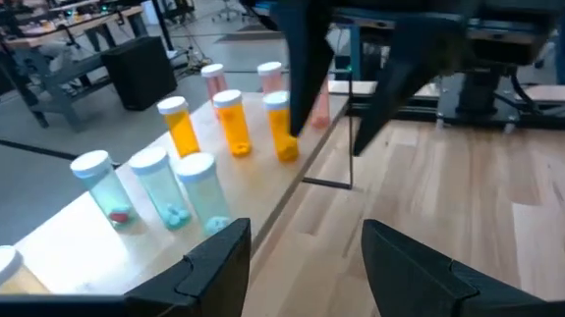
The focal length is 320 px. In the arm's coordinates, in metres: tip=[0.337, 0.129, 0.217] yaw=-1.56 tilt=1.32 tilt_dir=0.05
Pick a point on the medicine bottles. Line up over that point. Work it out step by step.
Medicine bottles: pixel (228, 124)
Going straight down, the gripper lands: below the image
Offset right in the image ≈ -0.070 m
Offset up in the image ≈ 0.202 m
Image right, in the arm's axes = (cos(yaw), sin(yaw)) = (cos(-1.56), sin(-1.56)) = (0.011, -1.000)
Image up, in the arm's axes = (-sin(yaw), cos(yaw)) = (1.000, 0.011)
Move = offset right × image right + offset up × image up = -0.070 × (0.011, -1.000) + 0.202 × (1.000, 0.011) = (0.201, 0.072) m
Target = tip + move = (0.337, 0.129) + (0.201, 0.072) = (0.538, 0.201) m
Distance to move = √(0.201² + 0.072²) = 0.214 m
Lined up already (within 0.02 m)? 0.214 ≥ 0.02, so no
